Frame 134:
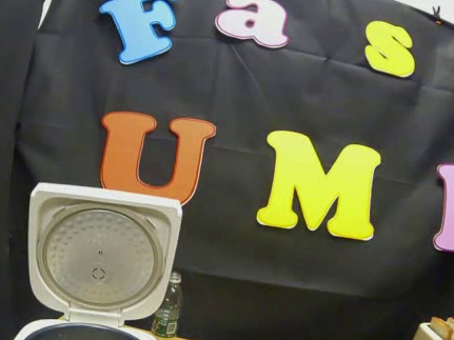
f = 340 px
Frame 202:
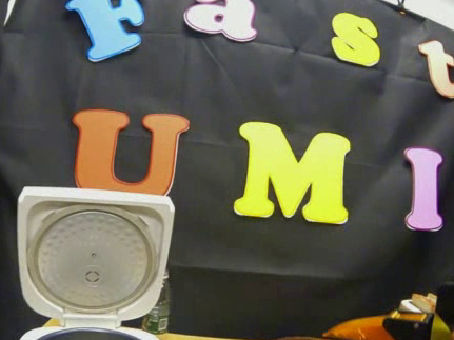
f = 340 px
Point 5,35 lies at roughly 79cm from the camera.
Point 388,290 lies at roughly 90cm from the camera.
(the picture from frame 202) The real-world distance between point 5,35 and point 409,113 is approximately 125cm.
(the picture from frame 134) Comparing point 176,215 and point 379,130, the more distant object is point 379,130.
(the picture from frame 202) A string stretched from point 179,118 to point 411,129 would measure 72cm.
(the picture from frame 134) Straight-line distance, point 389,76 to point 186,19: 62cm.
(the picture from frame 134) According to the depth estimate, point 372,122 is 89cm from the camera.
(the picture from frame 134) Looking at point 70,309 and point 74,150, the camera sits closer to point 70,309.
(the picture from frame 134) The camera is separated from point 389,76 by 89cm.
